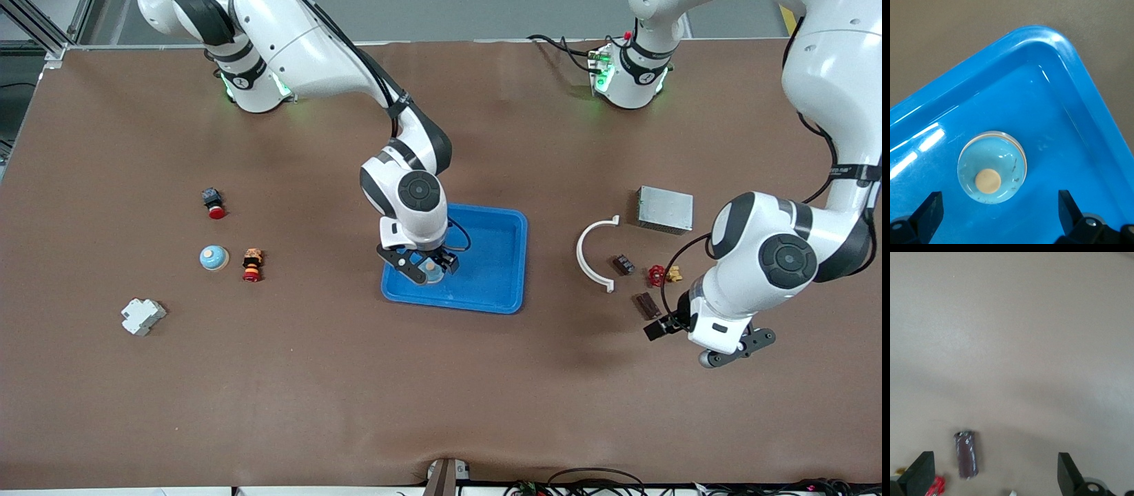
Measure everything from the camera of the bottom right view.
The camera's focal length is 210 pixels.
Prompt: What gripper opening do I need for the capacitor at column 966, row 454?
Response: 0.026 meters

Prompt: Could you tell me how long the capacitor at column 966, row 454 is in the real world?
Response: 0.067 meters

